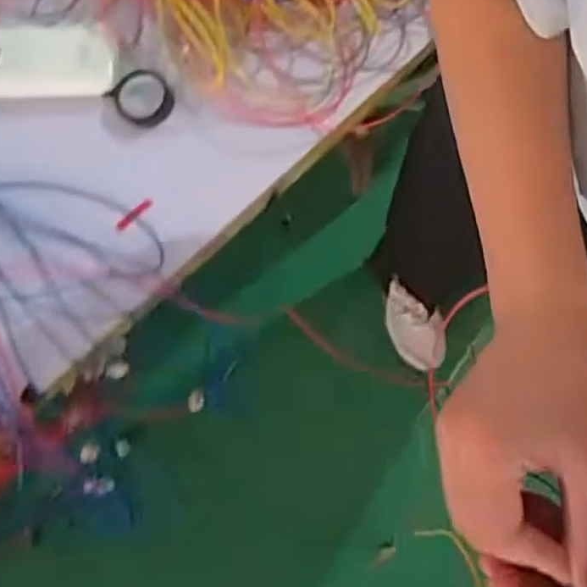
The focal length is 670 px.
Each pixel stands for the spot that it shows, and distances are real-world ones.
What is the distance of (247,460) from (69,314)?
2.601ft

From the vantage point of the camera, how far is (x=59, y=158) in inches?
25.64

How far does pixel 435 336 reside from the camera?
1250mm

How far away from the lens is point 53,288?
0.63 metres

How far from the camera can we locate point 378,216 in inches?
52.97

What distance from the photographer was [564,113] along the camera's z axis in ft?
1.16

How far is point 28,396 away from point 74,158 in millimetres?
224

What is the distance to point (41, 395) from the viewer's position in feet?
2.13

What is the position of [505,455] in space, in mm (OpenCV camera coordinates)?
(95, 70, 310)

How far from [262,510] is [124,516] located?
24.9cm

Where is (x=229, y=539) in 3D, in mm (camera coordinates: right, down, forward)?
(-115, 445, 1346)

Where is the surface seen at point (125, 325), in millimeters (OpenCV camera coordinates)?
(-156, 25, 648)

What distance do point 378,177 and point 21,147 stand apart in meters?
0.81

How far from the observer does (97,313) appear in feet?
2.06

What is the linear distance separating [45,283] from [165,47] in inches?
9.98

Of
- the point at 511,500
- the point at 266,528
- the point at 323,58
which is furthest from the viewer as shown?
the point at 266,528

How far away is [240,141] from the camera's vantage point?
652 millimetres

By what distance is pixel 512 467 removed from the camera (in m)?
0.31

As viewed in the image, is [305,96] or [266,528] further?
[266,528]

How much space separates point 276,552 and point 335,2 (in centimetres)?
105.1

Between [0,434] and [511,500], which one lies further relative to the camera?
[0,434]

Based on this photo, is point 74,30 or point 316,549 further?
point 316,549

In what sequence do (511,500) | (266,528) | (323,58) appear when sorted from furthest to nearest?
1. (266,528)
2. (323,58)
3. (511,500)
